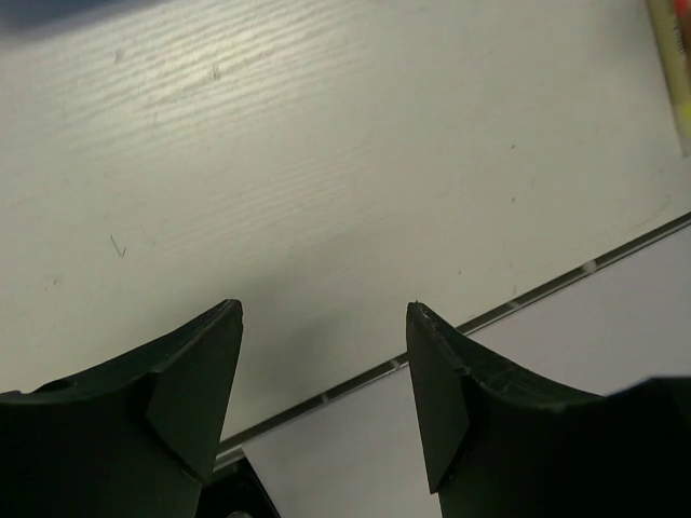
With the point at (527,430) as zero, what's the depth of the point at (375,106)? A rough figure will do. 19 cm
With the point at (173,426) as zero, what's the depth of the point at (329,343)? A rough figure will do. 18 cm
With the point at (397,46) as zero, what's the depth of the point at (412,454)? A rough figure will do. 6 cm
the point at (233,16) further than 49 cm from cam no
